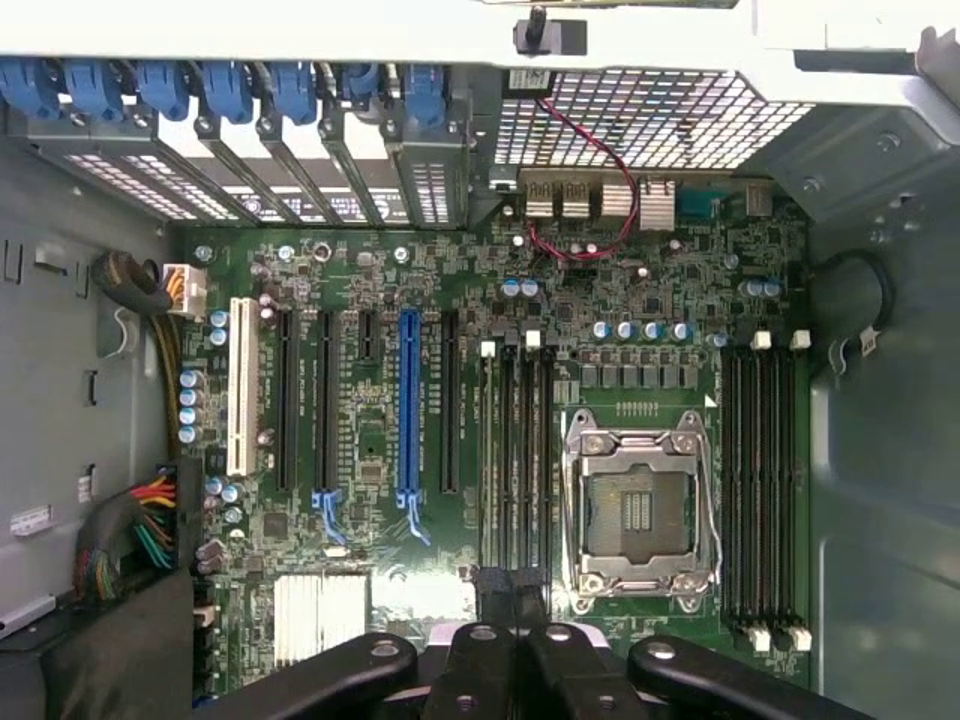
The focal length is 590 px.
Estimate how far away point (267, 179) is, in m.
0.234
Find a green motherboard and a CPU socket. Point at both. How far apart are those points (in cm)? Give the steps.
Green motherboard: pixel (345, 288), depth ≈ 30.1 cm
CPU socket: pixel (641, 536), depth ≈ 29.8 cm
Difference across the image ≈ 19.6 cm
Depth difference = 30.1 - 29.8 = 0.3 cm
Total distance = √(difference across the image² + depth difference²) = √(19.6² + 0.3²) = 19.6 cm
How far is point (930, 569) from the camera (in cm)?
22.8
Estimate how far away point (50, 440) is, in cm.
21.5
